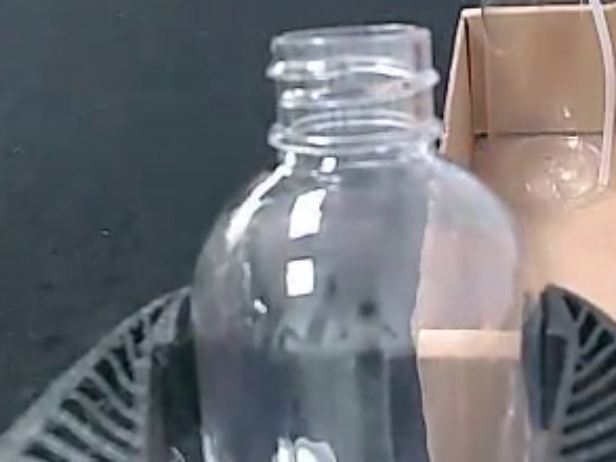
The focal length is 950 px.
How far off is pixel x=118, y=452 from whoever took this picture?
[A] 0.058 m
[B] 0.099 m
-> [B]
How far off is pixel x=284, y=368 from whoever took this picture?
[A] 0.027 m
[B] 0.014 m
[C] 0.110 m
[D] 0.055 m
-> [C]
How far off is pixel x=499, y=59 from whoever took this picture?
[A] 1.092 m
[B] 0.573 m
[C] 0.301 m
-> [C]
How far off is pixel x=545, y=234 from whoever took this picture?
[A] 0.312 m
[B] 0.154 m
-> [A]
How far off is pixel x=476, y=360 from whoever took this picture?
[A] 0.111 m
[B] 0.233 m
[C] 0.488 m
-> [A]
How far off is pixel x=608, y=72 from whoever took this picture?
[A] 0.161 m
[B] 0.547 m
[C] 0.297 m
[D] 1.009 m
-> [C]
